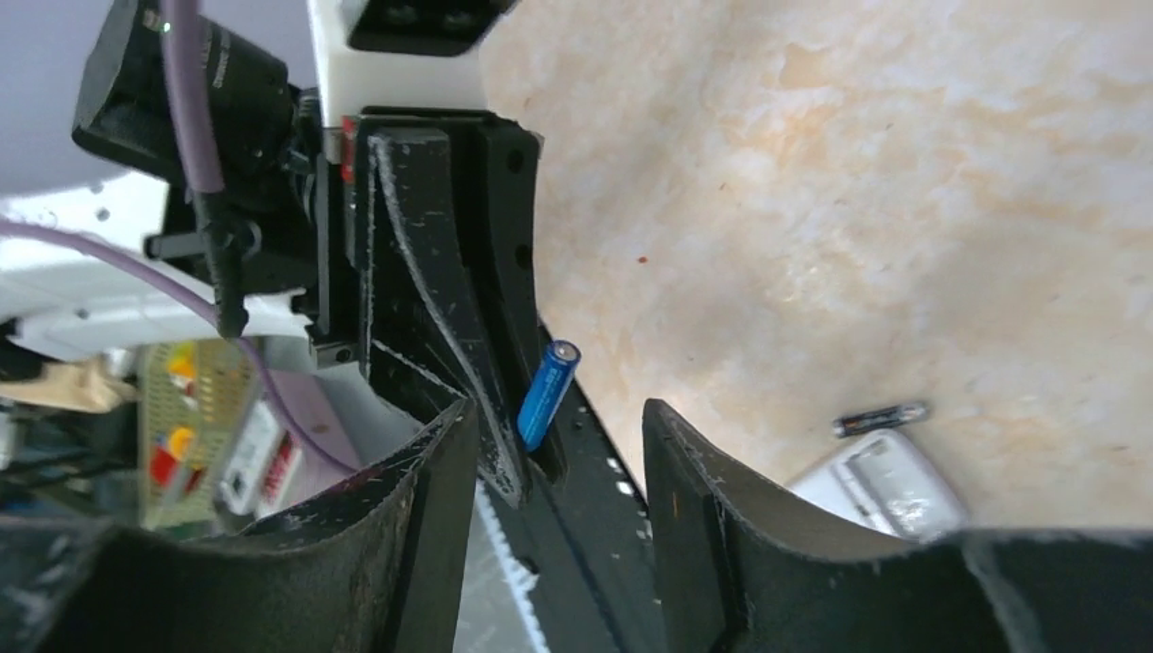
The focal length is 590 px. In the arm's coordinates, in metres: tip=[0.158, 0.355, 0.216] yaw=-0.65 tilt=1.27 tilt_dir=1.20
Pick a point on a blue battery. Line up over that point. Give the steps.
Blue battery: pixel (562, 354)
Where the gripper would land: (824, 459)
Error right in the image ≈ -0.012 m
Error up in the image ≈ 0.019 m
Image right, in the arm's axes = (cos(yaw), sin(yaw)) = (cos(-0.65), sin(-0.65)) = (0.796, -0.605)
Image up, in the arm's axes = (-sin(yaw), cos(yaw)) = (0.605, 0.796)
Move = error right × image right + error up × image up = -0.012 × (0.796, -0.605) + 0.019 × (0.605, 0.796) = (0.002, 0.022) m
New position = tip + move = (0.158, 0.355) + (0.002, 0.022) = (0.160, 0.377) m
Distance to move = √(0.002² + 0.022²) = 0.022 m
Lined up before moving (within 0.02 m)? 0.022 ≥ 0.02, so no
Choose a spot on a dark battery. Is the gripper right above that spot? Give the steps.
Dark battery: pixel (906, 414)
Where the gripper would land: (824, 459)
Error right in the image ≈ 0.037 m
Error up in the image ≈ 0.019 m
Image right, in the arm's axes = (cos(yaw), sin(yaw)) = (cos(-0.65), sin(-0.65)) = (0.796, -0.605)
Image up, in the arm's axes = (-sin(yaw), cos(yaw)) = (0.605, 0.796)
Move = error right × image right + error up × image up = 0.037 × (0.796, -0.605) + 0.019 × (0.605, 0.796) = (0.041, -0.007) m
New position = tip + move = (0.158, 0.355) + (0.041, -0.007) = (0.199, 0.348) m
Distance to move = √(0.041² + (-0.007)²) = 0.042 m
Lined up (within 0.02 m)? 0.042 ≥ 0.02, so no
